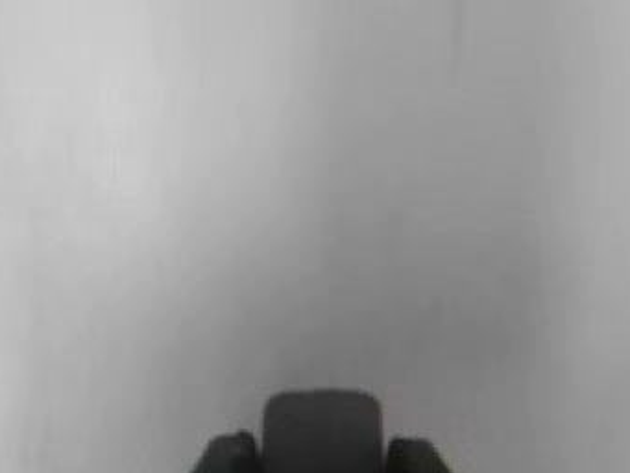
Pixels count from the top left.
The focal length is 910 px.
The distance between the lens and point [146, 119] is 7.3 in.
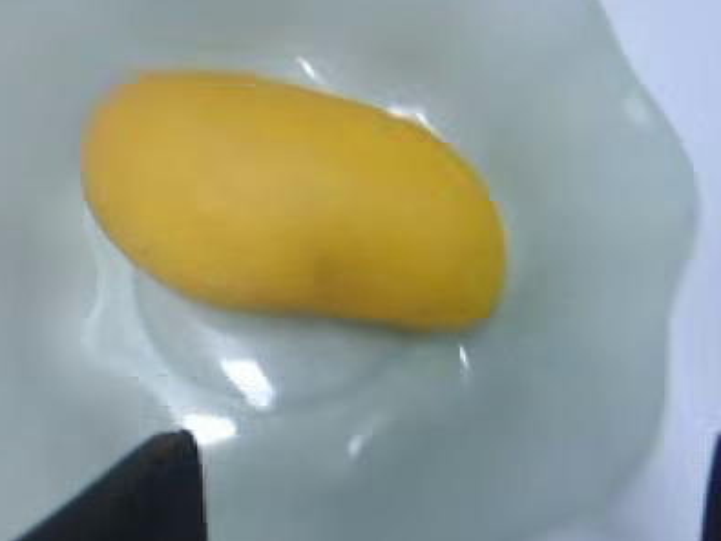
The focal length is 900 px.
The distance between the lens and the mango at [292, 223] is 8.5 in.
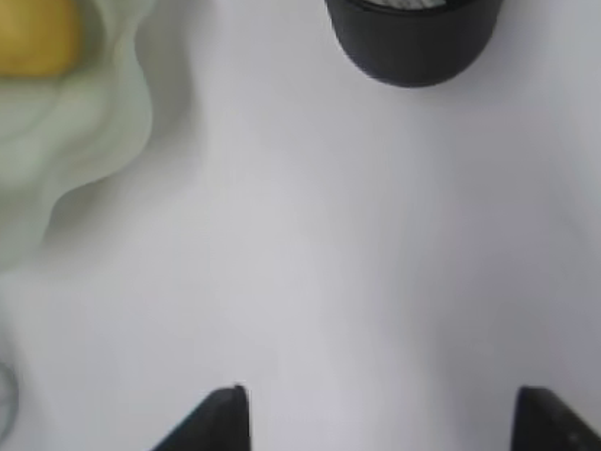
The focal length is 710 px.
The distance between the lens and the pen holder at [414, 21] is 9.4 in.
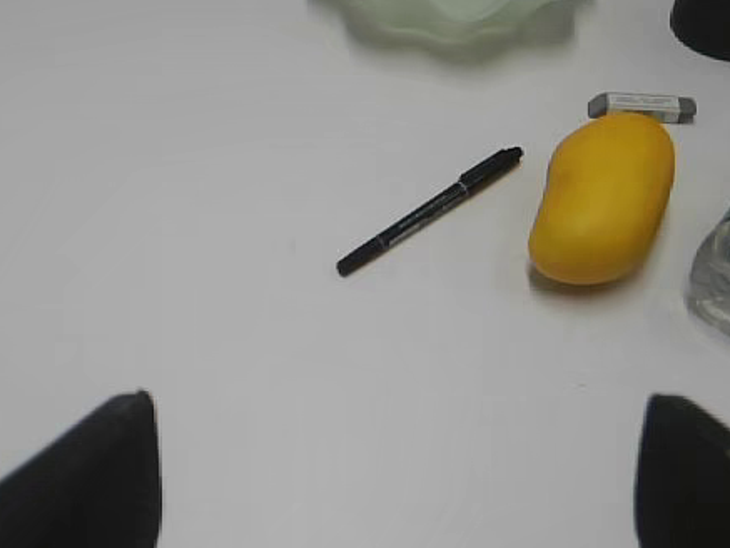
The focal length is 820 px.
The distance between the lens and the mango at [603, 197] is 16.2 in.
